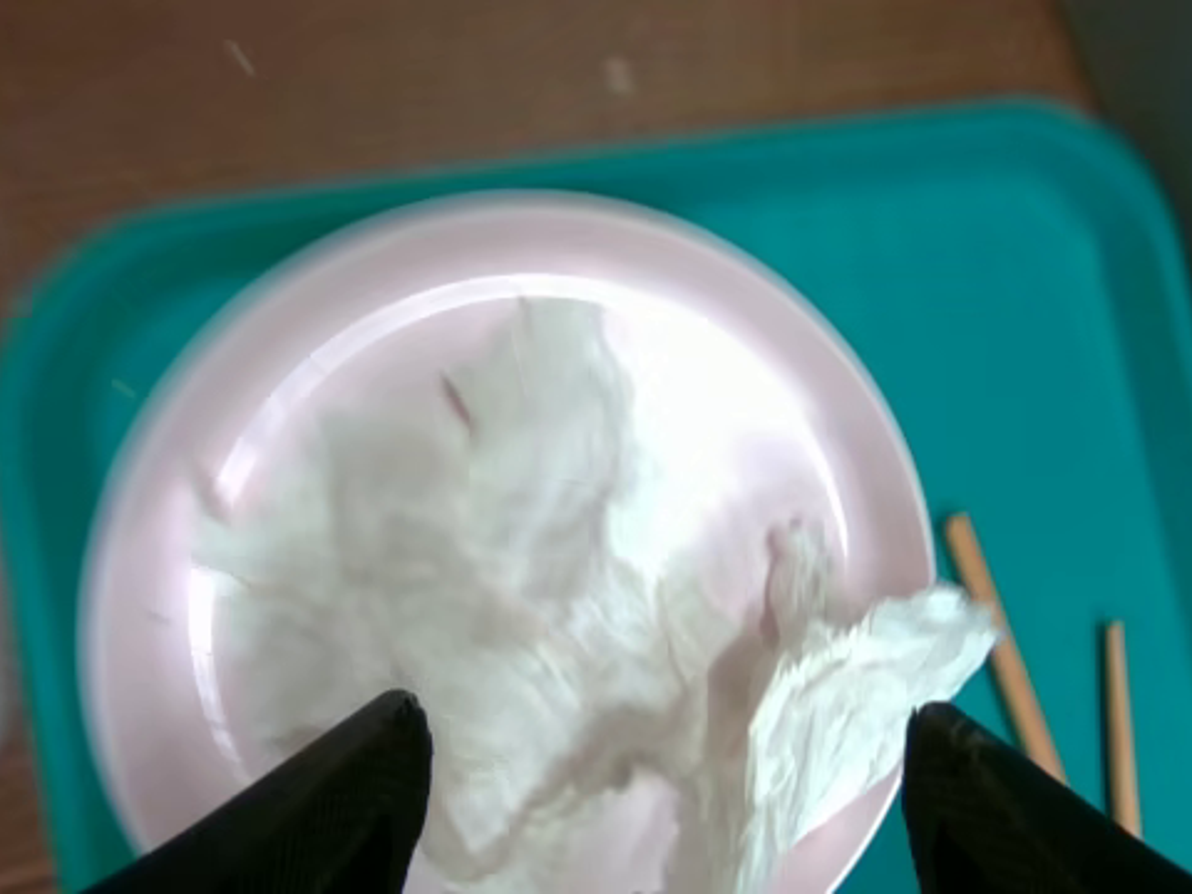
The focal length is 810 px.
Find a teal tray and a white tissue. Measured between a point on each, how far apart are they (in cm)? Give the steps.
Teal tray: pixel (969, 232), depth ~ 23.6 cm
White tissue: pixel (428, 572), depth ~ 19.0 cm
Gap across the image ~ 17.2 cm
Depth gap = 23.6 - 19.0 = 4.6 cm
Total distance = sqrt(gap across the image**2 + depth gap**2) = sqrt(17.2**2 + 4.6**2) = 17.8 cm
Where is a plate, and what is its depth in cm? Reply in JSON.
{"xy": [346, 334], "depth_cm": 18.1}
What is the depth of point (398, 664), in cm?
18.7
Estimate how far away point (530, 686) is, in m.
0.193
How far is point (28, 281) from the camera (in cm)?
18.3
